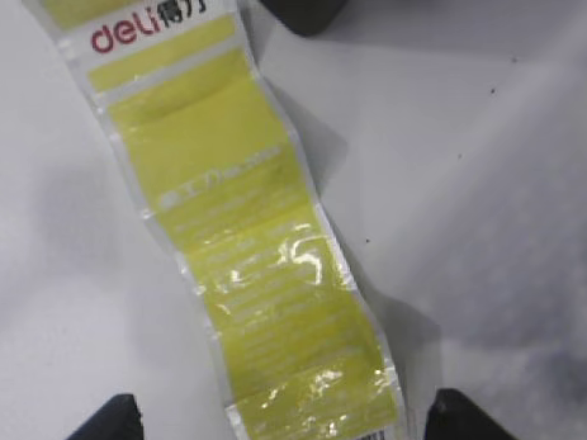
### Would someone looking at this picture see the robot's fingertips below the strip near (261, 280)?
yes

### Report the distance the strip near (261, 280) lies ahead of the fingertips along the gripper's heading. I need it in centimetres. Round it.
4

